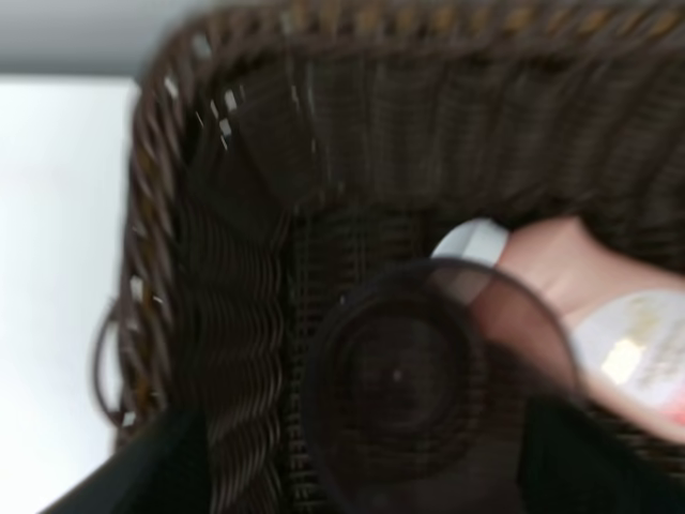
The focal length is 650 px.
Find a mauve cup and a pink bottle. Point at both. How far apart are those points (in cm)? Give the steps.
Mauve cup: at (426, 364), depth ≈ 25.2 cm
Pink bottle: at (619, 305), depth ≈ 22.5 cm
Difference across the image ≈ 6.7 cm
Depth difference = 25.2 - 22.5 = 2.7 cm
Total distance = √(difference across the image² + depth difference²) = √(6.7² + 2.7²) = 7.2 cm
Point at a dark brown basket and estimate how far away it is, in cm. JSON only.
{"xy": [315, 141], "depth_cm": 22.6}
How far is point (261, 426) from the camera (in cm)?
23.4
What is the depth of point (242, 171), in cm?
20.8
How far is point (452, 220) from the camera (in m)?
0.262
